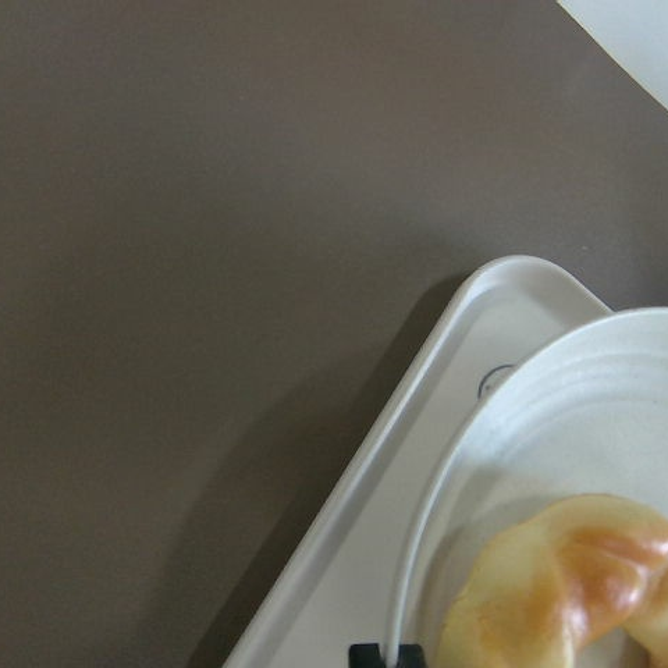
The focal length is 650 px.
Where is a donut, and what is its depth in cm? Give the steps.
Pixel: (597, 564)
Opposite edges: (601, 494), (601, 635)
Apparent size = 635 - 494 = 141 px
True size ~ 4.0 cm
Depth = focal length * true size / apparent size = 650 * 4.0 / 141 = 18.4 cm
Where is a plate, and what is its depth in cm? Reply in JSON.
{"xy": [653, 407], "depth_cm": 21.4}
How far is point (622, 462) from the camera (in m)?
0.215
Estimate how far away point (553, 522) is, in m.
0.187
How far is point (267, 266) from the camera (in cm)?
22.1
